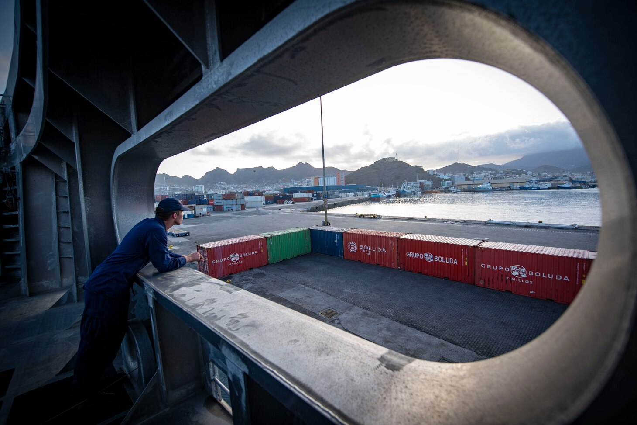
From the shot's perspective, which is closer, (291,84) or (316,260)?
(291,84)

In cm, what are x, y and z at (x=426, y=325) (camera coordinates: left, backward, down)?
(-450, -1017, 469)

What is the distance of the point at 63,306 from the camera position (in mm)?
10930

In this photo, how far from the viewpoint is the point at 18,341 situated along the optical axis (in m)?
8.44

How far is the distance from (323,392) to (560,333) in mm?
1360

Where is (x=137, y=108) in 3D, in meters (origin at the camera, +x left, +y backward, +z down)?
(3.81, -5.14, -2.19)

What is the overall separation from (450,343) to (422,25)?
10.4 meters

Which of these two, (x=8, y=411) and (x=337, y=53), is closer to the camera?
(x=337, y=53)

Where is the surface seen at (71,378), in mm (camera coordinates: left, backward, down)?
(6902, -6840, 4618)

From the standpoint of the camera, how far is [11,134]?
11.8m

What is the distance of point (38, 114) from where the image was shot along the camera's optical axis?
6.32 m

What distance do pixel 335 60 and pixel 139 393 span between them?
7.30 meters

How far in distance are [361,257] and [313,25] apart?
18.1 metres

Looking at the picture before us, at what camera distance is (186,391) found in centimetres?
464

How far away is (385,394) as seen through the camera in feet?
5.16

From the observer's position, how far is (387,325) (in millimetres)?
10305

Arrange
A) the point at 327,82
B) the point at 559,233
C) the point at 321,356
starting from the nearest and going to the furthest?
1. the point at 321,356
2. the point at 327,82
3. the point at 559,233

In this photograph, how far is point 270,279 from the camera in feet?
52.9

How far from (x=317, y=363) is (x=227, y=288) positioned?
84.6 inches

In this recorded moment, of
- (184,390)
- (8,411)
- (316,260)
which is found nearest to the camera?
(184,390)

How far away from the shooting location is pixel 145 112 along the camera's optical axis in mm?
5266

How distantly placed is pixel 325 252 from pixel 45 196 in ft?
56.4

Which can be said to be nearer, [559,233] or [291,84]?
[291,84]
